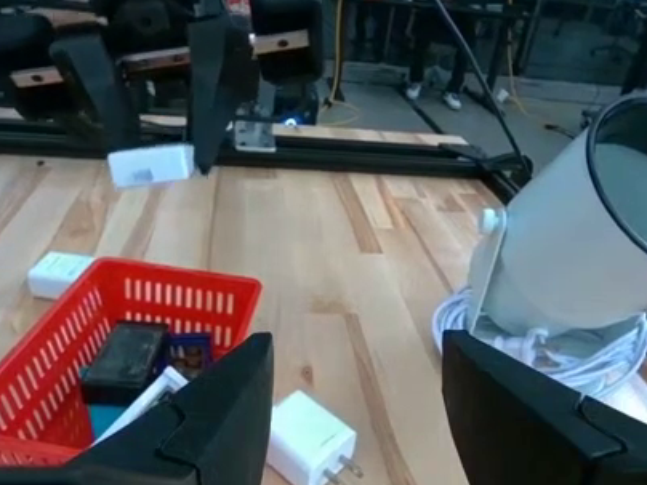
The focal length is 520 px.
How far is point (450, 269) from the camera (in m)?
0.50
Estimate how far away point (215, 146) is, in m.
0.28
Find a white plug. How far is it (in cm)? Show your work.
Location: (313, 440)
Opposite edges: (286, 477), (337, 419)
Size in the image = sqrt((337 - 286)**2 + (477 - 419)**2) = 77 px
Real size ~ 4.1 cm
Depth = focal length * real size / size in the image = 520 * 4.1 / 77 = 27.7 cm
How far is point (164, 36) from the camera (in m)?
0.29
